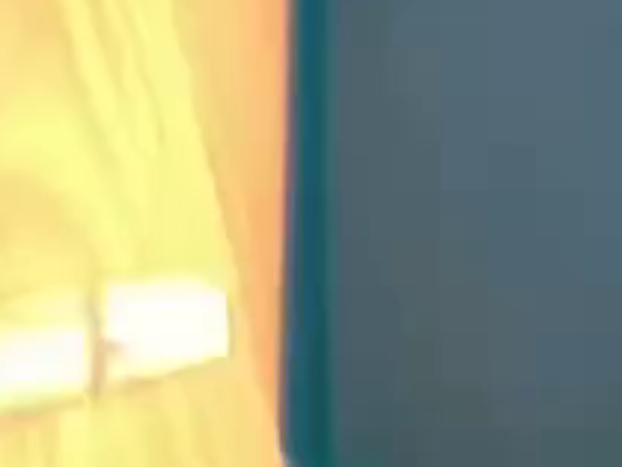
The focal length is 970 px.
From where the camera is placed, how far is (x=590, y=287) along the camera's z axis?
0.22 meters

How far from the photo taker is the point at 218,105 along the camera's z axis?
231 millimetres

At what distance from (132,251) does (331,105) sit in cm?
5.6

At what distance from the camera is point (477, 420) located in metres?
0.21

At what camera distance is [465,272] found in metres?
0.22

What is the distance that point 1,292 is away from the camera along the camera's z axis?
21.7cm

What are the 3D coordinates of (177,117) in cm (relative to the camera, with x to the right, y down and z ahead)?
(-2.8, -2.5, 23.0)

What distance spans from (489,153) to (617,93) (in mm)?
37

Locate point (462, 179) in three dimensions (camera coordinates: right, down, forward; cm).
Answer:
(3.6, -1.2, 22.6)

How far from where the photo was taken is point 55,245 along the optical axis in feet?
0.72

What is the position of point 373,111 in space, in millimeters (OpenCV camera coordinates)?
(15, -28, 231)

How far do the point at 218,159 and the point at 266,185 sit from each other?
0.01m

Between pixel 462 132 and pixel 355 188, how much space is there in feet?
0.10

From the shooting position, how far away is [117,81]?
232 mm

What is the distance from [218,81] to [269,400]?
0.07 metres

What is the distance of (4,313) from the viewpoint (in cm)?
21.6

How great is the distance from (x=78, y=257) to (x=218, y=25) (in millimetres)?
62

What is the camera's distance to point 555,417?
210 millimetres
